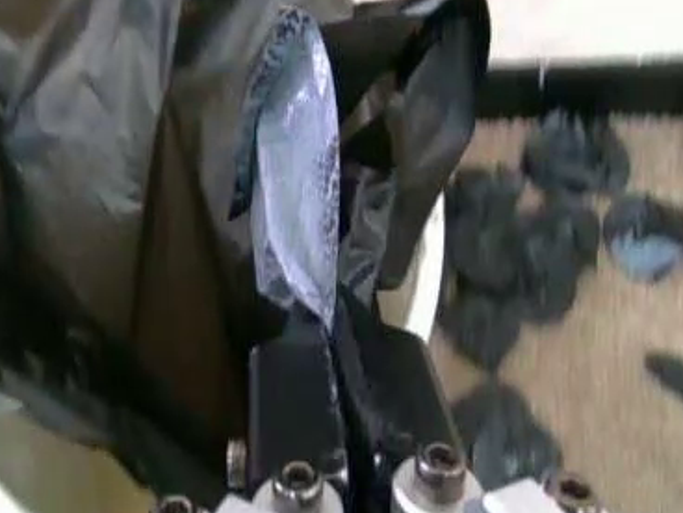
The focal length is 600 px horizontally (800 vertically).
**Question:** If I'm looking through this camera, how far away is the point at [661, 493]? Use millimeters. No need to be exact.
**Answer:** 467 millimetres

**Question:** How far is the point at [470, 348] to the point at [605, 251]? Use millimeters. No need to be exact.
**Answer:** 138 millimetres

**Question:** distance camera the point at [635, 387]
Use millimeters. No need to be exact.
**Answer:** 506 millimetres

**Question:** What's the camera depth reading for the point at [615, 303]? Use millimeters. No need to be exact.
**Answer:** 539 millimetres

**Question:** Where along the depth axis is the point at [591, 411], counting from the camera? Use millimeters. No need to be exact.
**Answer:** 499 millimetres

